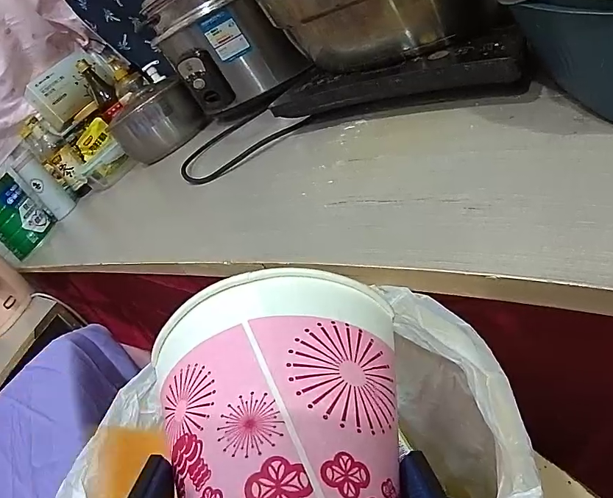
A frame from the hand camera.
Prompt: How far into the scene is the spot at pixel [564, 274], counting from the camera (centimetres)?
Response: About 19.1 cm.

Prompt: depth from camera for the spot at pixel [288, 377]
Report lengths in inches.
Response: The camera is 4.2 in from the spot at pixel [288, 377].

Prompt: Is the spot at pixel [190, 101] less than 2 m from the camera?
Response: yes

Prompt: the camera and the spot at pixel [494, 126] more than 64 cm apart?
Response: no

